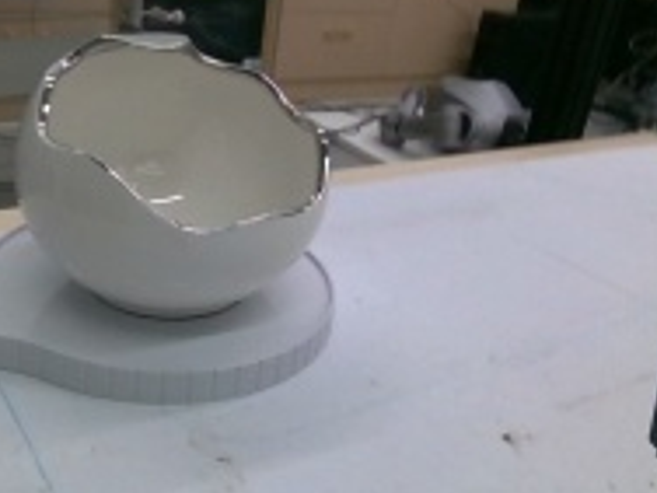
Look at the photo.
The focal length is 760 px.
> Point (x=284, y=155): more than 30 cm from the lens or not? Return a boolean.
True
